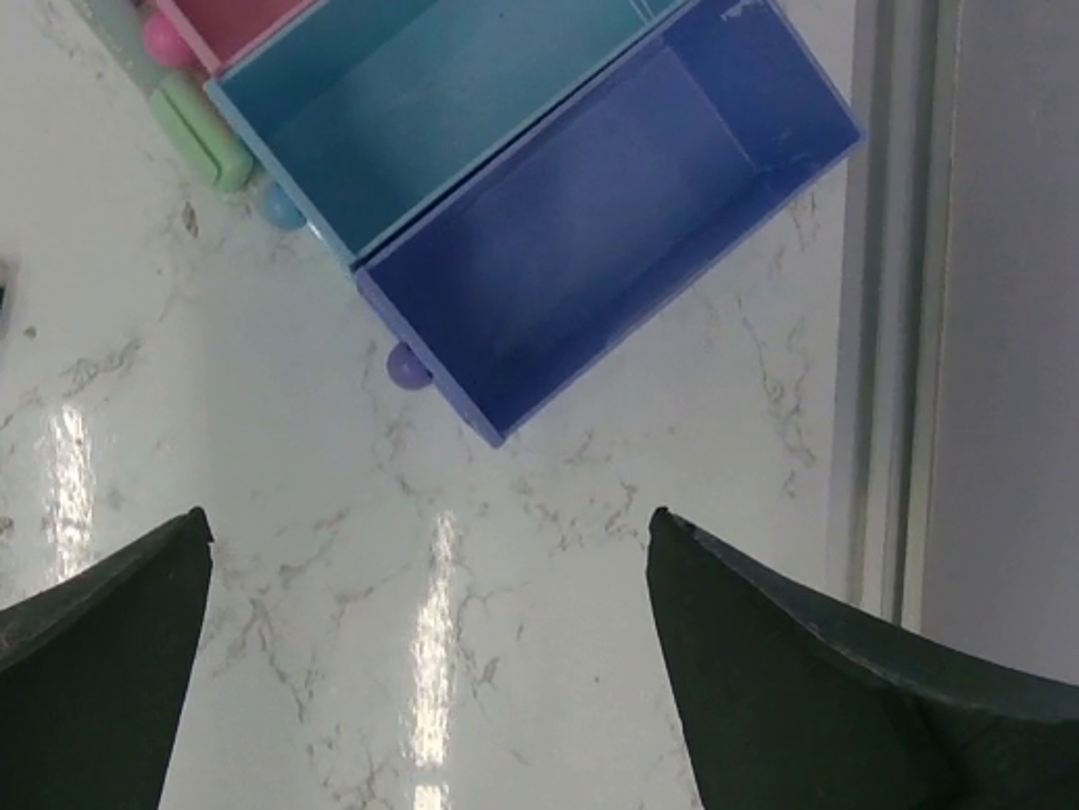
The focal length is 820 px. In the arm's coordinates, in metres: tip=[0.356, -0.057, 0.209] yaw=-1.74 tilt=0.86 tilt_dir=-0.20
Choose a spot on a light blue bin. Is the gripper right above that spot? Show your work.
Light blue bin: at (466, 32)
Where the gripper would land: (413, 465)
Offset right in the image ≈ 0.022 m
Offset up in the image ≈ 0.179 m
Image right, in the arm's axes = (cos(yaw), sin(yaw)) = (cos(-1.74), sin(-1.74)) = (-0.168, -0.986)
Image up, in the arm's axes = (-sin(yaw), cos(yaw)) = (0.986, -0.168)
Move = offset right × image right + offset up × image up = 0.022 × (-0.168, -0.986) + 0.179 × (0.986, -0.168) = (0.173, -0.052) m
Goal = tip + move = (0.356, -0.057) + (0.173, -0.052) = (0.529, -0.109) m
Distance to move = √(0.173² + (-0.052)²) = 0.181 m
Lined up (within 0.02 m)? 0.181 ≥ 0.02, so no
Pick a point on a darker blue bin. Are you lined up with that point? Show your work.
Darker blue bin: at (604, 209)
Where the gripper would land: (413, 465)
Offset right in the image ≈ 0.080 m
Offset up in the image ≈ 0.107 m
Image right, in the arm's axes = (cos(yaw), sin(yaw)) = (cos(-1.74), sin(-1.74)) = (-0.168, -0.986)
Image up, in the arm's axes = (-sin(yaw), cos(yaw)) = (0.986, -0.168)
Move = offset right × image right + offset up × image up = 0.080 × (-0.168, -0.986) + 0.107 × (0.986, -0.168) = (0.092, -0.097) m
Goal = tip + move = (0.356, -0.057) + (0.092, -0.097) = (0.448, -0.154) m
Distance to move = √(0.092² + (-0.097)²) = 0.134 m
Lined up (within 0.02 m)? 0.134 ≥ 0.02, so no
